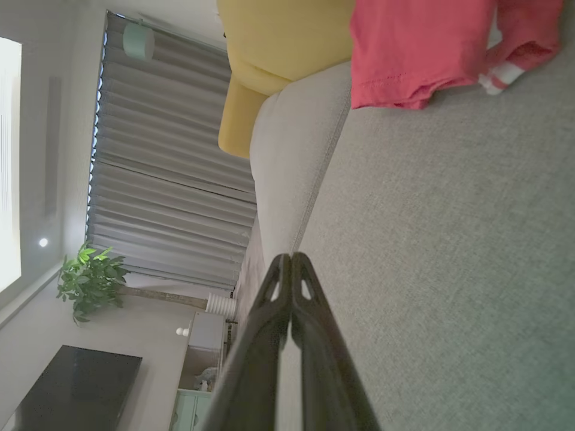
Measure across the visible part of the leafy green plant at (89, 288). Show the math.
Real size ≈ 77.6 cm
Endpoints: (83, 322), (97, 250)
Size in pixels = √((97 − 83)² + (322 − 250)²) = 73 px
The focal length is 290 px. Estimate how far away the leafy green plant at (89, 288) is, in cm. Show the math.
Depth = focal length × real size / size in pixels = 290 × 77.6 / 73 = 308.3 cm
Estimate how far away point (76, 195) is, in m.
3.504
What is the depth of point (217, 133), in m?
3.483
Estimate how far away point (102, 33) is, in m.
2.920
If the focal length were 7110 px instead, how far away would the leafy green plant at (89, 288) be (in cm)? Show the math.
Depth = focal length × real size / size in pixels = 7110 × 77.6 / 73 = 7558.0 cm
